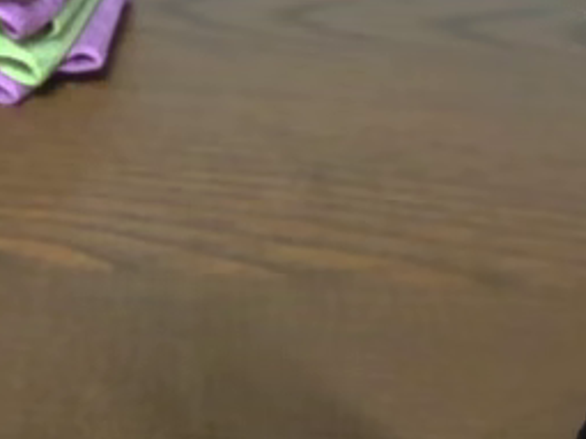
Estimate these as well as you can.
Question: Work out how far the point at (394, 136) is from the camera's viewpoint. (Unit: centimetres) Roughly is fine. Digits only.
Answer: 42

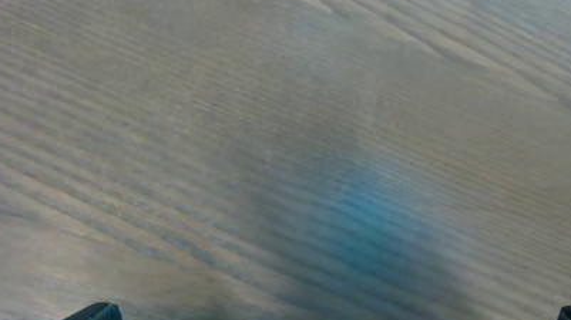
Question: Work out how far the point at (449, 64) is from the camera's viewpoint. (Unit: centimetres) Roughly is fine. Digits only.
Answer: 28

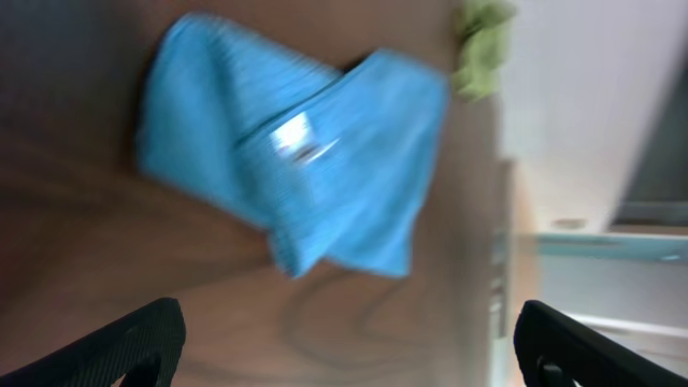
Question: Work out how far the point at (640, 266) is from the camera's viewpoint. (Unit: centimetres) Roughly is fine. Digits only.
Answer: 253

